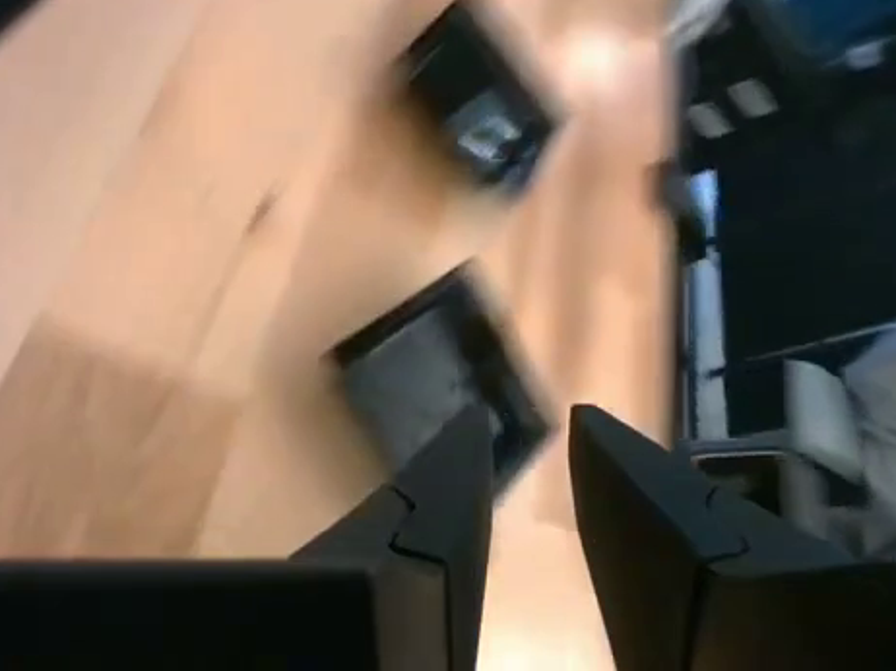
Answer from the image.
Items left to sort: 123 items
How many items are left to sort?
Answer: 123 items
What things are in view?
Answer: Black gripper fingers, two dark box-like objects, a wooden surface, blurry background items
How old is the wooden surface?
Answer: Can't tell from the photo
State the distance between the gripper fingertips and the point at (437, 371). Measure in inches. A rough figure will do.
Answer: 3 inches
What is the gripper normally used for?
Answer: Grasping and holding objects
